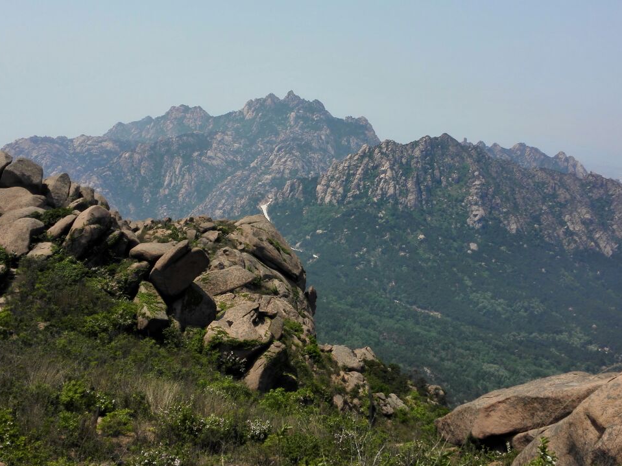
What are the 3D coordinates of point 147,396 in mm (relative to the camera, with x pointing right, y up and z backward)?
(-5064, -5112, -12532)

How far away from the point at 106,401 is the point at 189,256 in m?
11.6

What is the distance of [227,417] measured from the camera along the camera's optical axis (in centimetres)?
1185

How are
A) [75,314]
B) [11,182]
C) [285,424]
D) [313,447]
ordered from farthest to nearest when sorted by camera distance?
[11,182], [75,314], [285,424], [313,447]

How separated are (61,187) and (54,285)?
63.8 ft

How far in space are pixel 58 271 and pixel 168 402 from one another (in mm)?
13560

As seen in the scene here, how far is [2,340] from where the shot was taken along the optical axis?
16.1 metres

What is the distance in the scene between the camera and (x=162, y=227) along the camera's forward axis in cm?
3932

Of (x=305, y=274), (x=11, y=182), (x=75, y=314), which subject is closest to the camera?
(x=75, y=314)

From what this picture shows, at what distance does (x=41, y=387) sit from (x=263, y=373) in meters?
10.4

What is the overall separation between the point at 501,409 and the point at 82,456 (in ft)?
41.9

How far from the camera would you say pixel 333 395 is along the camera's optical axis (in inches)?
917

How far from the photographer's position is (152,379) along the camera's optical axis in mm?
14434

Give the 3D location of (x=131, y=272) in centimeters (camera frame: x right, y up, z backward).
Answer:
(-1021, -227, -2302)

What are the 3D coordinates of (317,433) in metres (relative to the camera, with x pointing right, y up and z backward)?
(0.22, -6.16, -12.16)

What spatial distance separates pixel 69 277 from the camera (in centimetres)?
2176

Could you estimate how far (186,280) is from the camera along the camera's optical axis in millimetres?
23097

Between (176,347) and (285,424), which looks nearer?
(285,424)

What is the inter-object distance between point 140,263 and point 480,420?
19.5m

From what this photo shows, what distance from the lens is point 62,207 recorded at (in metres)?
32.6

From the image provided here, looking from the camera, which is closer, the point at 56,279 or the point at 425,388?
the point at 56,279

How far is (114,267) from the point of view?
2384cm

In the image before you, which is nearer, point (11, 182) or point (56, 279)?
point (56, 279)
